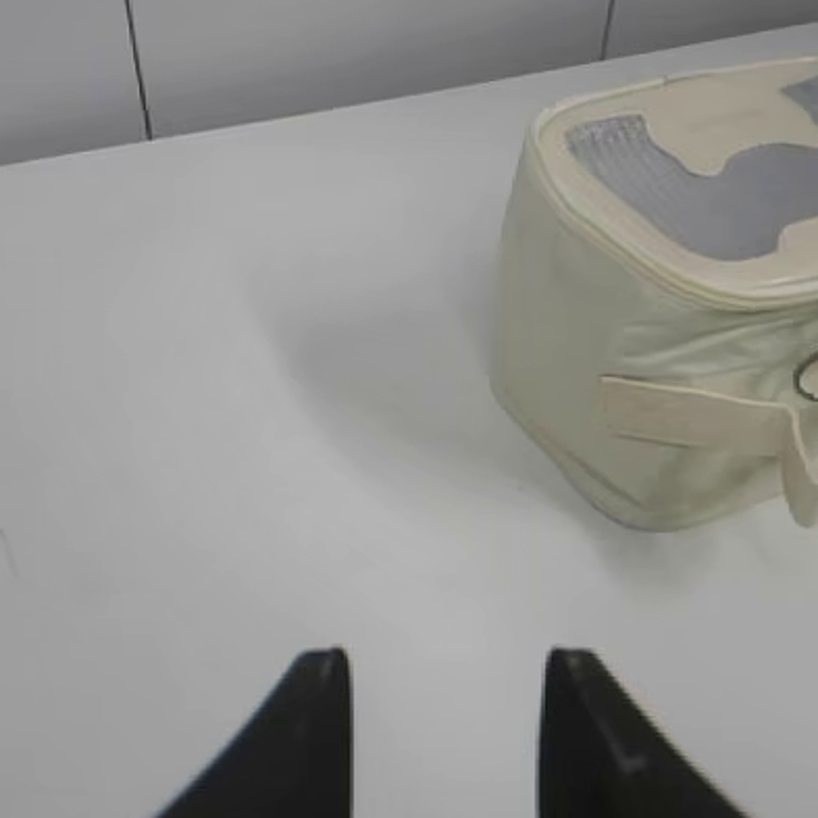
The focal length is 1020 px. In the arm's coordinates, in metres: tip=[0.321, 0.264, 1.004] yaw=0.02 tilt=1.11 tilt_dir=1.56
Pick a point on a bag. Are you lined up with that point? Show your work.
Bag: pixel (735, 290)
Going straight down, the gripper lands: below the picture
Offset right in the picture ≈ 0.115 m
Offset up in the picture ≈ 0.235 m
Picture right, in the arm's axes = (cos(yaw), sin(yaw)) = (cos(0.02), sin(0.02)) = (1.000, 0.020)
Picture up, in the arm's axes = (-sin(yaw), cos(yaw)) = (-0.020, 1.000)
Move = offset right · picture right + offset up · picture up = 0.115 · (1.000, 0.020) + 0.235 · (-0.020, 1.000) = (0.110, 0.237) m
Goal = tip + move = (0.321, 0.264) + (0.110, 0.237) = (0.431, 0.501) m
Distance to move = √(0.110² + 0.237²) = 0.261 m
Lined up (within 0.02 m)? 0.261 ≥ 0.02, so no
